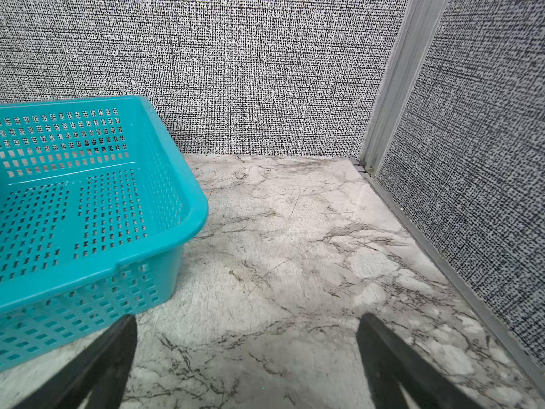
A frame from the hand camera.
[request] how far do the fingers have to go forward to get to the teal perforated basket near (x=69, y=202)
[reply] I'd say 0.225 m.
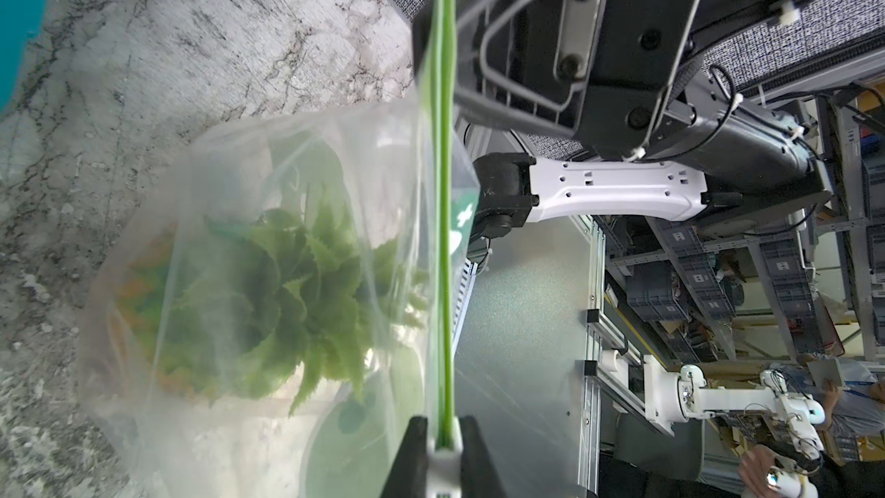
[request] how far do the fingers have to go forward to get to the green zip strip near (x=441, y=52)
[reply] I'd say 0.019 m.
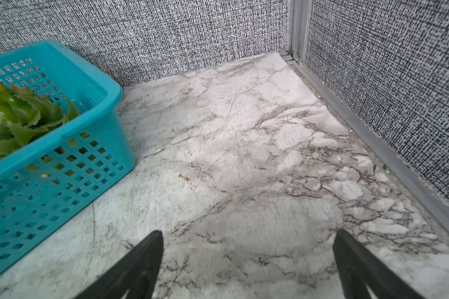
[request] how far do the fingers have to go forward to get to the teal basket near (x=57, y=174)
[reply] I'd say 0.075 m.
